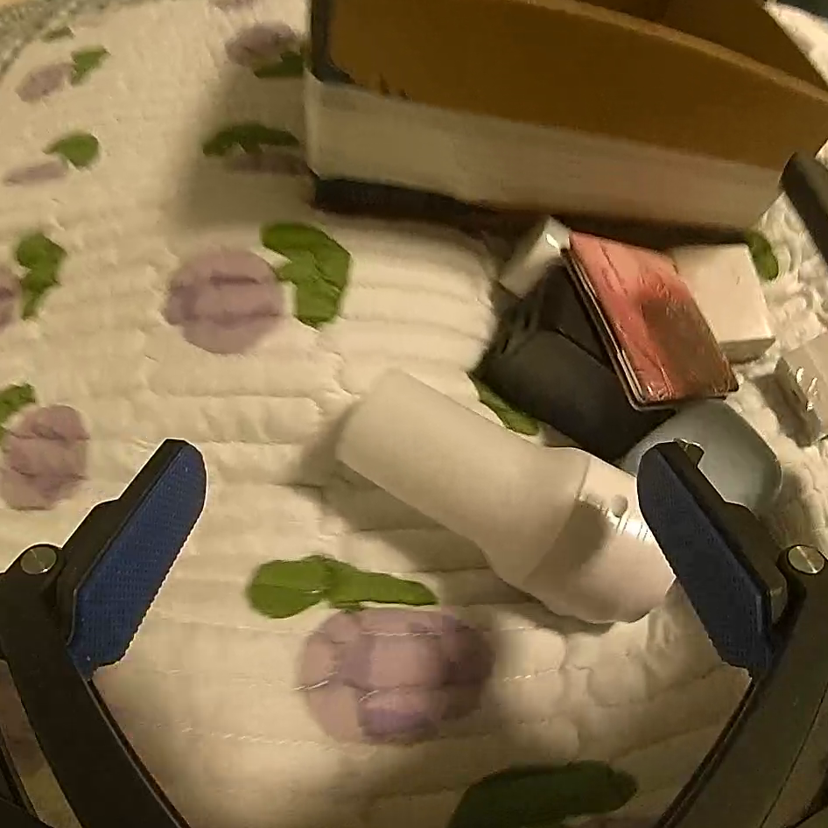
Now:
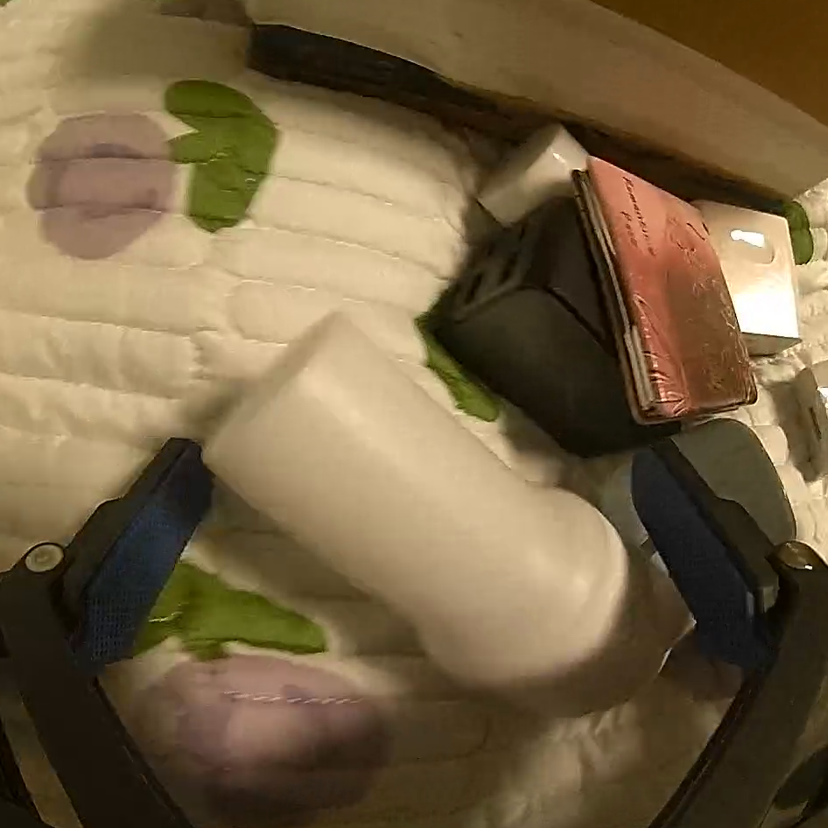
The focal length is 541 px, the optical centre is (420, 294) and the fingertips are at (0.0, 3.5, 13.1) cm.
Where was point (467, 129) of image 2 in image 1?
[483, 231]
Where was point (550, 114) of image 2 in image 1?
[541, 210]
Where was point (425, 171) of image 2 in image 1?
[458, 268]
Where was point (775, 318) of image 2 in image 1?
[749, 325]
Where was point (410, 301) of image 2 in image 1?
[462, 359]
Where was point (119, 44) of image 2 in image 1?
[207, 197]
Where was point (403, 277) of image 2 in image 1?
[455, 343]
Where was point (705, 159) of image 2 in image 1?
[668, 218]
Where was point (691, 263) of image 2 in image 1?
[663, 296]
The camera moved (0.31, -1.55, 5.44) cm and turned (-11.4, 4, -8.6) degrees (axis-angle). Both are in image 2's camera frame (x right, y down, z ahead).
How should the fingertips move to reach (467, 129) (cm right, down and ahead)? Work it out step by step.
In image 1: (483, 231)
Lens distortion: small
With the camera's turn undone = (483, 231) rotated by (11.4, -4, 8.6) degrees = (464, 127)
Disparity in x = 464 - 467 = -3 px, too small to triangulate
Depth ≈ 16.1 cm
Right of the camera ≈ 1.5 cm
Down from the camera ≈ -5.1 cm
From the fingertips = (right, down, depth) - fingertips = (1.5, -5.1, 16.1) - (0.0, 3.5, 13.1) = (1.5, -8.6, 3.0) cm
Is that point where the fingertips would close? no
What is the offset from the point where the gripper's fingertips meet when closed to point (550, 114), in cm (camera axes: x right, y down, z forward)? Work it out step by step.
In image 1: (541, 210)
Lens distortion: too large to triangulate
Depth ≈ 14.7 cm
Right of the camera ≈ 3.8 cm
Down from the camera ≈ -5.2 cm
From the fingertips = (right, down, depth) - fingertips = (3.8, -5.2, 14.7) - (0.0, 3.5, 13.1) = (3.8, -8.7, 1.6) cm
Is that point where the fingertips would close? no
